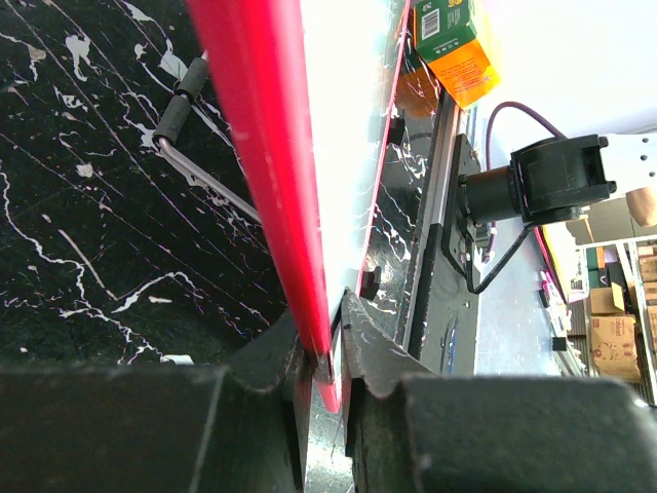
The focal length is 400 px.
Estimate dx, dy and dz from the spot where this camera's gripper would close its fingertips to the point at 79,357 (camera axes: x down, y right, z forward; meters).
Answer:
(0.023, -0.096, 0.006)

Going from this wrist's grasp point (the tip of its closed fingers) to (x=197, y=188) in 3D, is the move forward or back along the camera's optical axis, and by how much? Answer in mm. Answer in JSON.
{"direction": "forward", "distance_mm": 62}

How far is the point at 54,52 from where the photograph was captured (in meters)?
0.167

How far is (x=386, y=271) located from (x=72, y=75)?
0.844ft

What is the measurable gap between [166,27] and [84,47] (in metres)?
0.051

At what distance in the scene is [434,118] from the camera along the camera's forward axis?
492 millimetres

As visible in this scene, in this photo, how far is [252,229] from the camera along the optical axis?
23.5 centimetres

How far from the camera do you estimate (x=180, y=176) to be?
0.669 feet

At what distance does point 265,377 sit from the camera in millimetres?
75

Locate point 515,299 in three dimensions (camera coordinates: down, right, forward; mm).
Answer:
(78, 295, 631)

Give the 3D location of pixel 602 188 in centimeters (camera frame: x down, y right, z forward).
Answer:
(-6.1, 26.8, 39.0)

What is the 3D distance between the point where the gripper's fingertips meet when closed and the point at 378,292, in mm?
189

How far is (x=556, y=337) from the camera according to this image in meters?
0.807

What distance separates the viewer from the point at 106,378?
3.4 centimetres

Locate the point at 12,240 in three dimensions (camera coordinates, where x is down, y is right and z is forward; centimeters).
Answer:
(-0.3, -11.6, 14.5)

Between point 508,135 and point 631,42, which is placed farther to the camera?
point 508,135

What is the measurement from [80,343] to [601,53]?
0.798 meters

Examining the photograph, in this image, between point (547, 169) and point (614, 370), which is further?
point (614, 370)

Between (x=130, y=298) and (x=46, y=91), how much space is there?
0.091 metres

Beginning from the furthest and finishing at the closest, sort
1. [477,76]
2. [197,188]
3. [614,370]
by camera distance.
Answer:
[614,370] > [477,76] > [197,188]

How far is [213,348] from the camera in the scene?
0.664 ft

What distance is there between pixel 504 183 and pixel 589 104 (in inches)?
16.60

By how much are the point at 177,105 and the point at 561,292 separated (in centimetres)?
91.1

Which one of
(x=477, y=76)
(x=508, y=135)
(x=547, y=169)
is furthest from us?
(x=508, y=135)

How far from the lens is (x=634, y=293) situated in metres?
3.329

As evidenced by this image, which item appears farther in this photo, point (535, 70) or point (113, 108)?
point (535, 70)

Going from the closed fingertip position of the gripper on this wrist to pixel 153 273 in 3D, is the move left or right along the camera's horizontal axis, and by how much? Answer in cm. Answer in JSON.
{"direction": "left", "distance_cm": 8.0}
